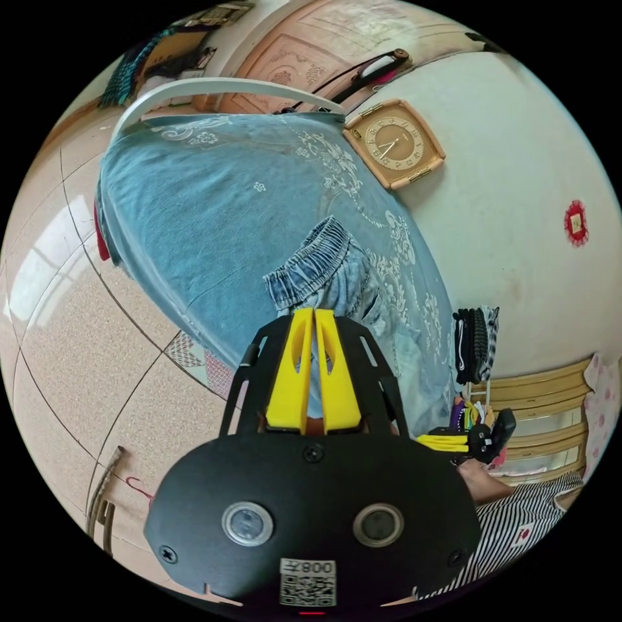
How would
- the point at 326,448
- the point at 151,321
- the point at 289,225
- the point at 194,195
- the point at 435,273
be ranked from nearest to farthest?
the point at 326,448, the point at 194,195, the point at 289,225, the point at 151,321, the point at 435,273

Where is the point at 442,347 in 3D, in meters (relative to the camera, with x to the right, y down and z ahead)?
(0.726, 0.174, 0.867)

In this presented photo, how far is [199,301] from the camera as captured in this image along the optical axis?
0.721 ft

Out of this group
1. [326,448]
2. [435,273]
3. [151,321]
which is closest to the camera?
[326,448]

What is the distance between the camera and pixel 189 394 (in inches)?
24.75

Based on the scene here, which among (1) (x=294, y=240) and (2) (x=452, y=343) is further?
(2) (x=452, y=343)

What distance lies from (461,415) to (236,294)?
143.8 centimetres

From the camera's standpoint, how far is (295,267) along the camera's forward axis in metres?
0.259

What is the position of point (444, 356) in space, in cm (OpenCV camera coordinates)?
(76.0, 22.9, 88.2)

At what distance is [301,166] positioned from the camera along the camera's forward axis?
381mm

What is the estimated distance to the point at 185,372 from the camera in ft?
2.094

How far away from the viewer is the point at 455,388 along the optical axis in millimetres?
1006

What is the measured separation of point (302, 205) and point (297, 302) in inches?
9.75

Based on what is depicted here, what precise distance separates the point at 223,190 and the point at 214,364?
70.0 cm

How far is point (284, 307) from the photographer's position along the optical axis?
247 mm

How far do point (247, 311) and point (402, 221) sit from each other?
0.868 m

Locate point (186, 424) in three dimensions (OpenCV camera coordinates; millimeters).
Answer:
(-553, 470, 590)

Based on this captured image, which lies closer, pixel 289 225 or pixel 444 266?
pixel 289 225

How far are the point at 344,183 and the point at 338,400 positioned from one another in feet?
2.114

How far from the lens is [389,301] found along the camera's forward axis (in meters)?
0.520

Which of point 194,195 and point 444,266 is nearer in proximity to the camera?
point 194,195

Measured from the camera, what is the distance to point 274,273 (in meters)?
0.257

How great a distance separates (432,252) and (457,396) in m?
1.034
